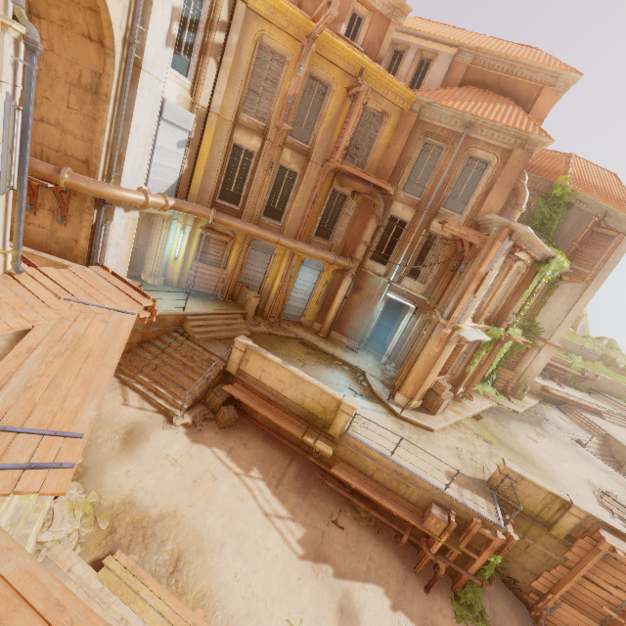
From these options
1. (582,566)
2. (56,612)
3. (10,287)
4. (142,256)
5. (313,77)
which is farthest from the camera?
(142,256)

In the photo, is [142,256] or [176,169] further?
[142,256]

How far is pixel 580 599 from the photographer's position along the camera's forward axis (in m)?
11.4

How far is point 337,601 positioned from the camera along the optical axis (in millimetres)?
9227

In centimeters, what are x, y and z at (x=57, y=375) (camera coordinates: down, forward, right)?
(98, 495, -405)

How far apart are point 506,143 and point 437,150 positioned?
2941 mm

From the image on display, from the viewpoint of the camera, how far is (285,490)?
11.2 metres

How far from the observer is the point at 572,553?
11.2m

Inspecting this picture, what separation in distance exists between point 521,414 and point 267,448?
17.4 m

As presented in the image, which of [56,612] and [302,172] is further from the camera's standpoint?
[302,172]

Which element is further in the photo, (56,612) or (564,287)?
(564,287)

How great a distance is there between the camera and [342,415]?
11.4m

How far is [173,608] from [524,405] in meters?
22.7

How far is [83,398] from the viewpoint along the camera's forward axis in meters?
4.77

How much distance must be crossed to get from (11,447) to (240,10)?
15289 mm

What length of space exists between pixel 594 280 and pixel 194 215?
23559 mm

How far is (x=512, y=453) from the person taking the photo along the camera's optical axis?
15.1 metres

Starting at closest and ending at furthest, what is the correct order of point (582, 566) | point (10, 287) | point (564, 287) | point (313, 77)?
1. point (10, 287)
2. point (582, 566)
3. point (313, 77)
4. point (564, 287)

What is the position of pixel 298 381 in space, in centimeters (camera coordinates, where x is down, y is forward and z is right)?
(261, 1183, -54)

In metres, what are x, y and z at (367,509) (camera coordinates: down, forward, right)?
(7.08, 11.30, 1.96)

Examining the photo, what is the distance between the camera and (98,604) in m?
6.55

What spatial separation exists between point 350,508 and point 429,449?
3.94 metres

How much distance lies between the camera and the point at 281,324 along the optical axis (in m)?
17.7
